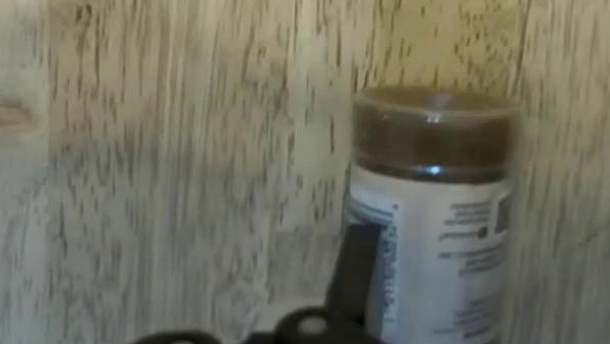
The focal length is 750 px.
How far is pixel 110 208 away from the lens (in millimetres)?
235

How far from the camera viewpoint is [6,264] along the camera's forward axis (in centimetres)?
24.3

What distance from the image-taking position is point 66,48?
0.224 meters

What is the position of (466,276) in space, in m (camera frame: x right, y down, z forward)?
(0.040, 0.026, 0.183)

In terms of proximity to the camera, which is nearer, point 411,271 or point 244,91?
point 411,271

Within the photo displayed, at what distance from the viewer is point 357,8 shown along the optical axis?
214 mm

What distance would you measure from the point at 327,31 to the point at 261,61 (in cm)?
2.1

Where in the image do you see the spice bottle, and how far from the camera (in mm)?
(446, 254), 180 mm

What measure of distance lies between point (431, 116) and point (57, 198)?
0.394ft

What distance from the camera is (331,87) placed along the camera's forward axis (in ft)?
0.722

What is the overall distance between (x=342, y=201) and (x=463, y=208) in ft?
0.189

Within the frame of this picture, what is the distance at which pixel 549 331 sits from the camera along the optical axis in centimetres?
23.3

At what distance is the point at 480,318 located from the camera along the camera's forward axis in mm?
188

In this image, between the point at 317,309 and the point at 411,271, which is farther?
the point at 411,271

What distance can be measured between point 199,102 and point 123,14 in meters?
0.031

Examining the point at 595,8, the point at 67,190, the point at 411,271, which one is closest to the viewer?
the point at 411,271

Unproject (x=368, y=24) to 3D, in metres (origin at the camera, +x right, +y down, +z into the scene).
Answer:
(0.018, -0.042, 0.215)

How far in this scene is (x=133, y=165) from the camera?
0.231m
